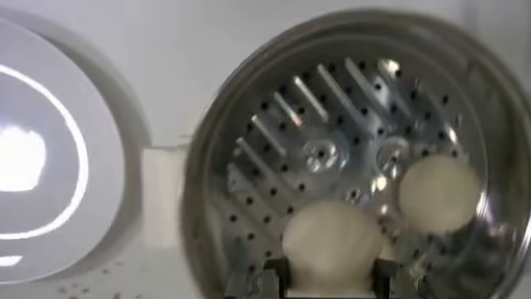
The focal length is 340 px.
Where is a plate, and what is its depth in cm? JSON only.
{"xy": [30, 164], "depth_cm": 42.0}
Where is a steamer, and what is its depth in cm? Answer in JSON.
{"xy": [362, 159], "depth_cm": 32.8}
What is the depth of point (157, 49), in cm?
41.2
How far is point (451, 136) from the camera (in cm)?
33.7
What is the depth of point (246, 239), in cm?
32.9
